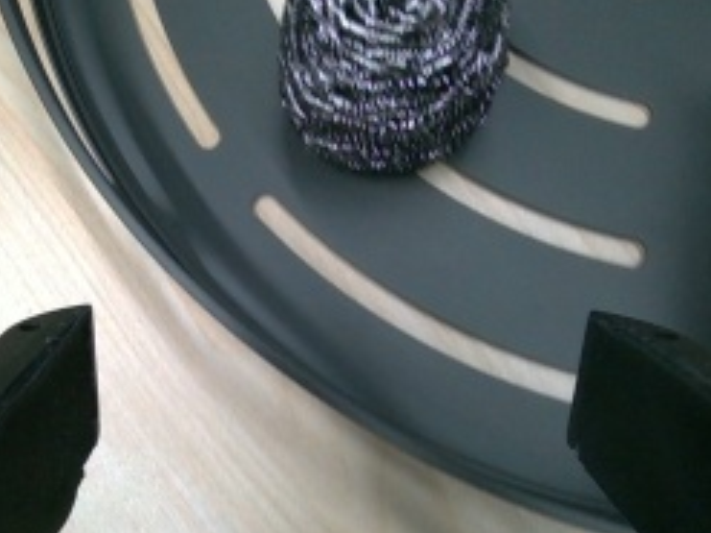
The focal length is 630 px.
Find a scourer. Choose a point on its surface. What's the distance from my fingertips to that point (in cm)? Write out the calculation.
Where the fingertips would meet: pixel (321, 341), depth ≈ 11.2 cm
Scourer: pixel (392, 59), depth ≈ 14.4 cm
Forward = object depth - fingertip depth = 14.4 - 11.2 = 3.2 cm
Right of the fingertips ≈ 1.9 cm
Down from the fingertips ≈ -6.3 cm
Straight-line distance = sqrt(forward^2 + right^2 + down^2) = sqrt(3.2^2 + 1.9^2 + (-6.3)^2) = 7.3 cm
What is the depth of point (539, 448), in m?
0.17
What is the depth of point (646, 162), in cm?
17.2
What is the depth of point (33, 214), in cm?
18.9
